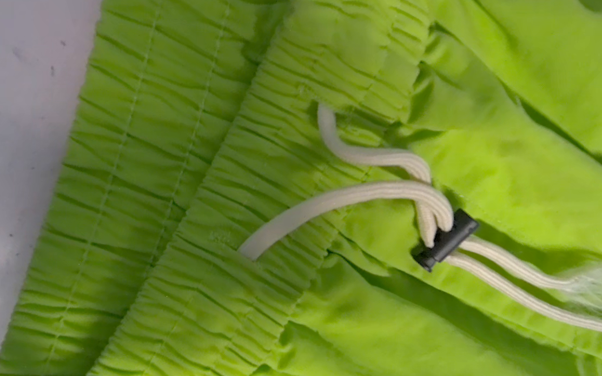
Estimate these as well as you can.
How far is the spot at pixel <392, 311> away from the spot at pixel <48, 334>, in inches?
4.5 in
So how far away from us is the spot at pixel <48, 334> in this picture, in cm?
9.2 cm
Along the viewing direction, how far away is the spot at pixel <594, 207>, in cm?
16.7 cm
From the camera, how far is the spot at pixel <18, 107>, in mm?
95 mm
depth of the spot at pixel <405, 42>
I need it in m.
0.121 m
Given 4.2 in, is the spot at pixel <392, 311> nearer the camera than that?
No
